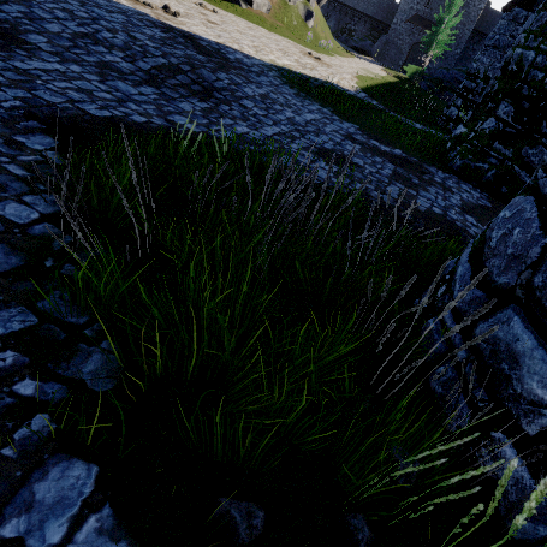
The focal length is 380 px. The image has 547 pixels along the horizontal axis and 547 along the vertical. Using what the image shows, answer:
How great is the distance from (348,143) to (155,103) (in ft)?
15.5

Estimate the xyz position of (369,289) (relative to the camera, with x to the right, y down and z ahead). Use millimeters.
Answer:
(821, 150, 3183)

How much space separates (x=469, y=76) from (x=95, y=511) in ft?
74.1

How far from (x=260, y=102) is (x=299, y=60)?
29.1ft

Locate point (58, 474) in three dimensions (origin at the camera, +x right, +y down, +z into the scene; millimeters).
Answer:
(-1046, 995, 1849)

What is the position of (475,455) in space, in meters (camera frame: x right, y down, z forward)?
(1.48, 1.33, 2.58)

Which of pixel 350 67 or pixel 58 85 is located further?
pixel 350 67

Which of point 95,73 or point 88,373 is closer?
point 88,373

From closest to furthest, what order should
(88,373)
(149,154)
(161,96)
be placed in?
(88,373), (149,154), (161,96)

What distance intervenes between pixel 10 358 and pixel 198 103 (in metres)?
6.73

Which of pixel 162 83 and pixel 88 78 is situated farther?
pixel 162 83

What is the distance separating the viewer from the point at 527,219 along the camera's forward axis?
9.77ft

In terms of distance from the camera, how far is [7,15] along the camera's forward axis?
7.45m

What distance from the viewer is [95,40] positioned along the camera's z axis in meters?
8.26

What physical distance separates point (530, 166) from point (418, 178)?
160 inches

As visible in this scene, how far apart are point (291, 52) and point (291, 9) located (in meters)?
14.0

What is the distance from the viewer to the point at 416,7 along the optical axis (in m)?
53.4

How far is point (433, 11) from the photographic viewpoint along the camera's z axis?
5290 cm

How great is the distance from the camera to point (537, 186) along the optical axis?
320 cm

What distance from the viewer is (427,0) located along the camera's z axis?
5262 cm

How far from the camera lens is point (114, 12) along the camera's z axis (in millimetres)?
10100

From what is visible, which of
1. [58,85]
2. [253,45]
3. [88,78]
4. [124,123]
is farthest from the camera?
[253,45]

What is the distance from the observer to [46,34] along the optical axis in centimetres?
749
